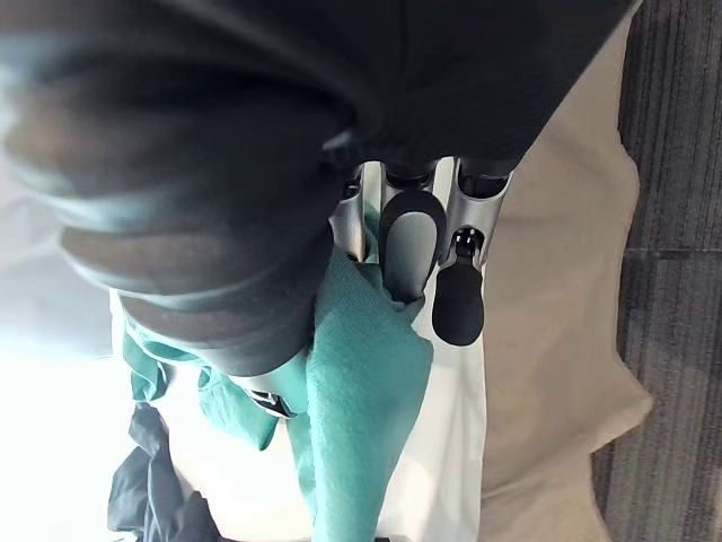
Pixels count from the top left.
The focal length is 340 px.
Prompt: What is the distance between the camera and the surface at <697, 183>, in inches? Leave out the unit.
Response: 16.8

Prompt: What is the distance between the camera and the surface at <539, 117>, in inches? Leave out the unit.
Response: 2.9

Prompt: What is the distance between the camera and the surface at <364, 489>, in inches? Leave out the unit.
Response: 3.4

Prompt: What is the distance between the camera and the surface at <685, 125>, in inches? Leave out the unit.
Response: 17.0

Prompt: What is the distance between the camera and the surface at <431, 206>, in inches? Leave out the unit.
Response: 4.0

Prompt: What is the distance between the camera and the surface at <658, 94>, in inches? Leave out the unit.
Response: 17.7

